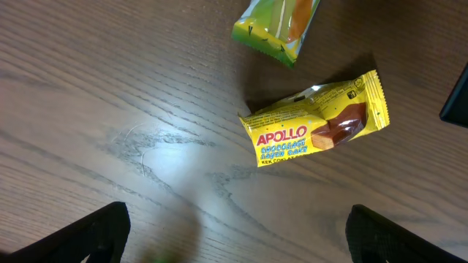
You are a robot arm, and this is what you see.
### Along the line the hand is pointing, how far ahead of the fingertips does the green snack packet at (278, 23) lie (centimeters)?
I'd say 10.7cm.

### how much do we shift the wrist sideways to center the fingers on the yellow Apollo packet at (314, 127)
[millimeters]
Close to 60mm to the right.

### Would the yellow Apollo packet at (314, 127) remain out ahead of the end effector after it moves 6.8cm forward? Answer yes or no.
yes

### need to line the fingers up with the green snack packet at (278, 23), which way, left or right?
I'm going with right.

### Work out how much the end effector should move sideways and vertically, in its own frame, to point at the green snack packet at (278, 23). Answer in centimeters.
It's 2.9cm to the right and 6.8cm up in the gripper's frame.

